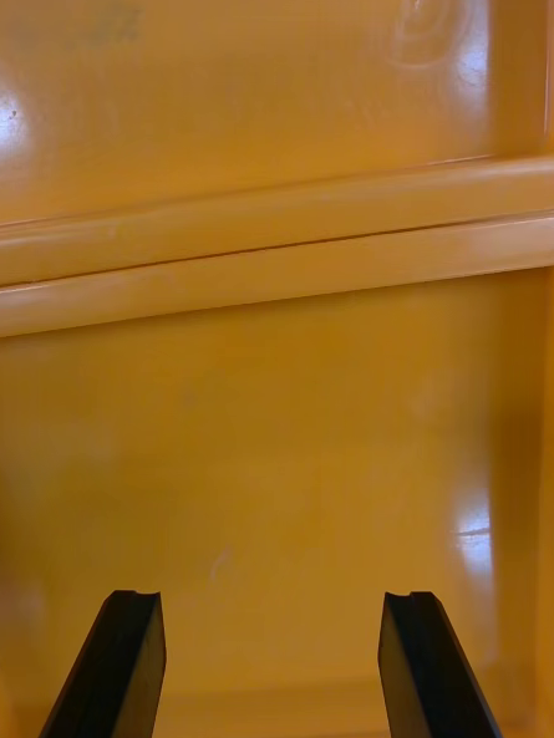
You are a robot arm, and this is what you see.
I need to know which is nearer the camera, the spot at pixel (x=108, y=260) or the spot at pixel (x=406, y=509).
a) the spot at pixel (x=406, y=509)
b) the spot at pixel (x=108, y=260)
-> b
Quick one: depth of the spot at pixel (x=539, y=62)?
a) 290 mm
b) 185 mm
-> b
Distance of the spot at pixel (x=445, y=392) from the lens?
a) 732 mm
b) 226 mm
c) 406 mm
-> b
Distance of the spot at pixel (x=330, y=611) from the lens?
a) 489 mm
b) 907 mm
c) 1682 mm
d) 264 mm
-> d
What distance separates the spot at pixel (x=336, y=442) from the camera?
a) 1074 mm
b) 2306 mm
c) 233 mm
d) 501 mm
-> c
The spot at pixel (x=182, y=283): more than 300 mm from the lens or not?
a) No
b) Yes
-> a
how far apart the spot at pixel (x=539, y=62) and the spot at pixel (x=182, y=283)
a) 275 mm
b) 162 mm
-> b
